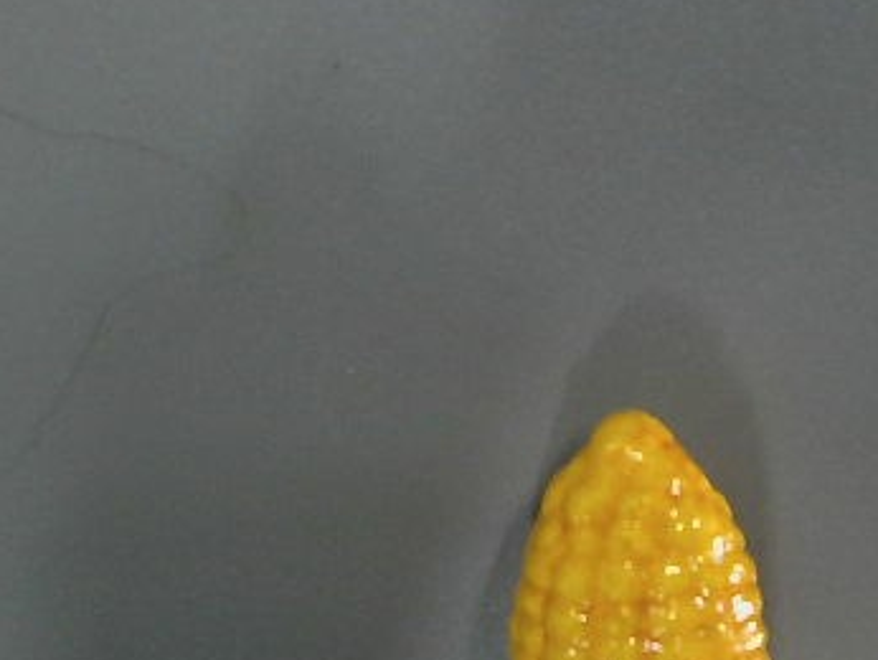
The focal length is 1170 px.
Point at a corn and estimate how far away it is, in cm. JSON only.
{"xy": [635, 628], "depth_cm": 16.2}
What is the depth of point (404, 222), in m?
0.187
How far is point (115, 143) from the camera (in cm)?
18.5
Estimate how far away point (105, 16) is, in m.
0.182
